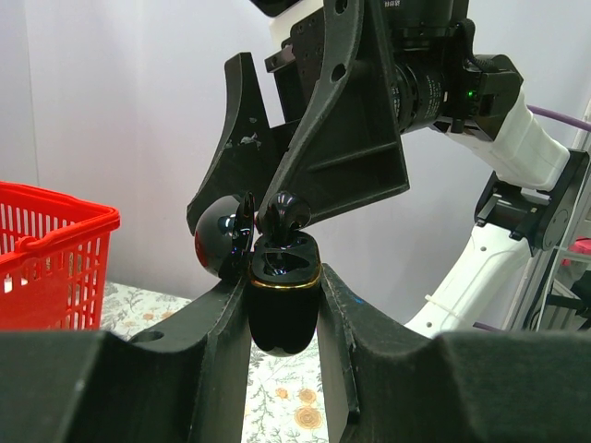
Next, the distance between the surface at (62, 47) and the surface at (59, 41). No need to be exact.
1 cm
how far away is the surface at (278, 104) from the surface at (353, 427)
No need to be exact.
64 cm
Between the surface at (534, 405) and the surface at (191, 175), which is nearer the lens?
The surface at (534, 405)
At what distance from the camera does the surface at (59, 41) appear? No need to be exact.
69 cm
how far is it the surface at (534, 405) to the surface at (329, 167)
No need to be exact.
14 cm
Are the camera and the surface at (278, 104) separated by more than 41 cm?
Yes
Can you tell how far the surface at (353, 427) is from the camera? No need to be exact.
7 cm
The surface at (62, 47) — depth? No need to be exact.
69 cm
